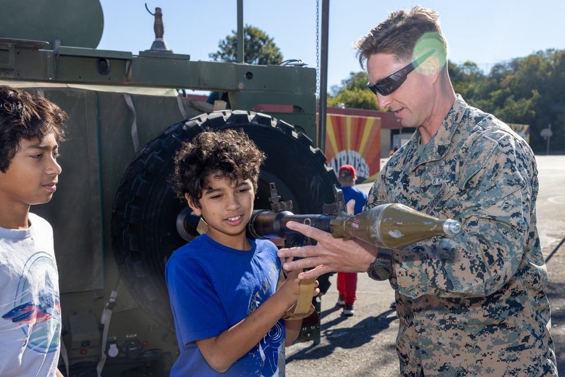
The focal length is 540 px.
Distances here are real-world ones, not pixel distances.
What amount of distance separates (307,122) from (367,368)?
1992 millimetres

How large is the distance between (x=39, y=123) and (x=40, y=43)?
1.15 meters

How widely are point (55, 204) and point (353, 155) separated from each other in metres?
15.9

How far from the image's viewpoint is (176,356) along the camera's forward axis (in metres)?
3.28

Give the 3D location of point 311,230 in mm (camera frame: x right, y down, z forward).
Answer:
(95, 138, 1762)

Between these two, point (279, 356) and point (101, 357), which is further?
point (101, 357)

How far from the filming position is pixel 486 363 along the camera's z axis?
77.4 inches

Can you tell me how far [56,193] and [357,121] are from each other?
16337 millimetres

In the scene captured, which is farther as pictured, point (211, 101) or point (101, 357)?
point (211, 101)

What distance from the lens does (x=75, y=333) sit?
9.52 feet

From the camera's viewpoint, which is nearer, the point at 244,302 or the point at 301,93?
the point at 244,302

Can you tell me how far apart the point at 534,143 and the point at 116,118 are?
64.6 m

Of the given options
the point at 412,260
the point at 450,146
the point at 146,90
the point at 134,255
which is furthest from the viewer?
the point at 146,90

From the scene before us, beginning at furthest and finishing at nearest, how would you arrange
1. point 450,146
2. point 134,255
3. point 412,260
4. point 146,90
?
point 146,90 → point 134,255 → point 450,146 → point 412,260

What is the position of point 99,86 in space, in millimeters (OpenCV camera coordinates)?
(-1153, -641, 3406)

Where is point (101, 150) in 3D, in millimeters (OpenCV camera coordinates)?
(-1046, -219, 3121)

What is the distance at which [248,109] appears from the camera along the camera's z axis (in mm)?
3699

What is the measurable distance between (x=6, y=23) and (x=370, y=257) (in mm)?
2941

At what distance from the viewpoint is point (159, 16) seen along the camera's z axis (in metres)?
3.79

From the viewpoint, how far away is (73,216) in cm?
304

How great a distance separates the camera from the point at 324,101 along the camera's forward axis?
5.54 metres

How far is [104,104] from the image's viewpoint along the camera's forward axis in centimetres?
312

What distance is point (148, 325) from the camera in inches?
126
